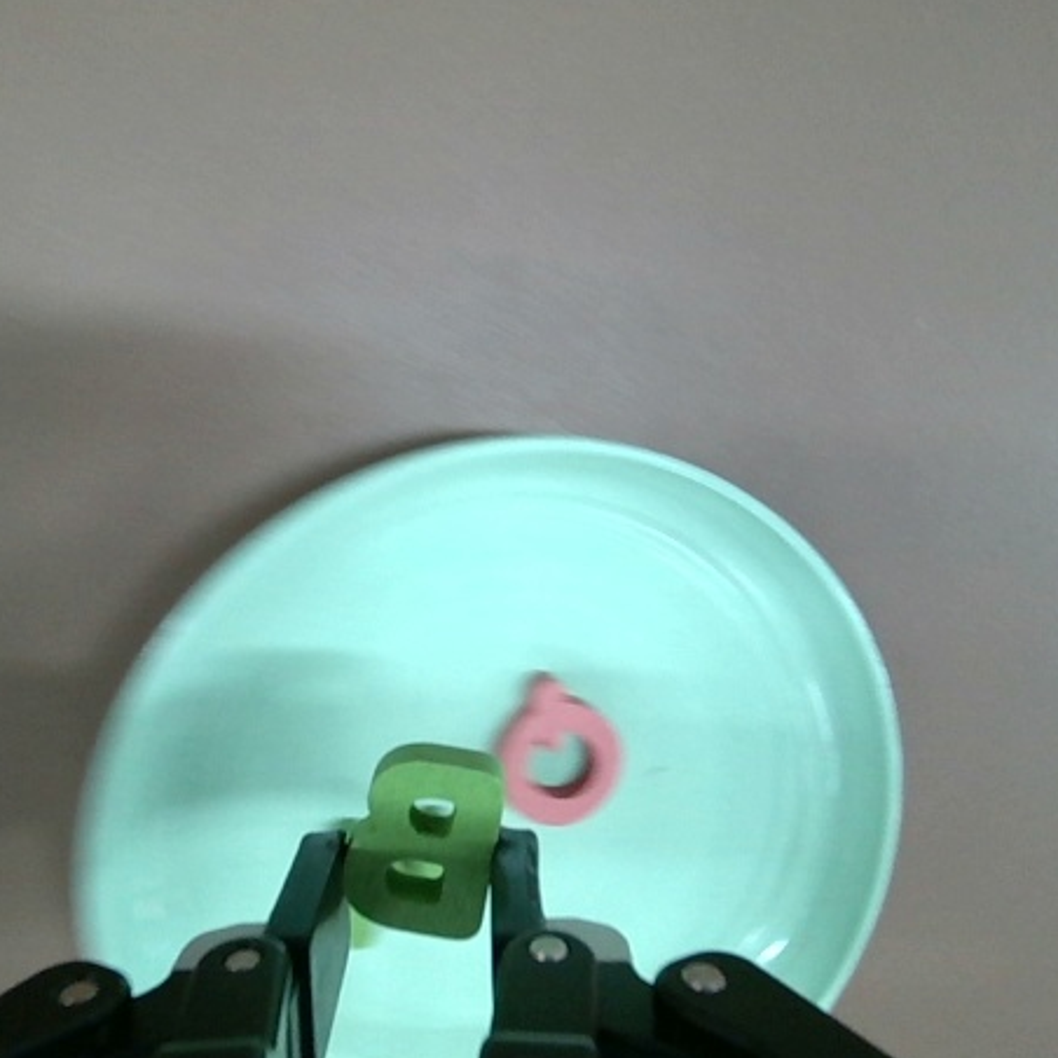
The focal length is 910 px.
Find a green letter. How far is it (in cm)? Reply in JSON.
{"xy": [429, 841], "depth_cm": 14.6}
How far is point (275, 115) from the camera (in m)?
0.195
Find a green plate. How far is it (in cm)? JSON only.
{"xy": [705, 595], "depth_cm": 22.9}
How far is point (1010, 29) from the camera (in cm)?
23.2
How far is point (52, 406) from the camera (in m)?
0.194
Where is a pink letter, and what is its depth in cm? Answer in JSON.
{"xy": [558, 750], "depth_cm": 23.0}
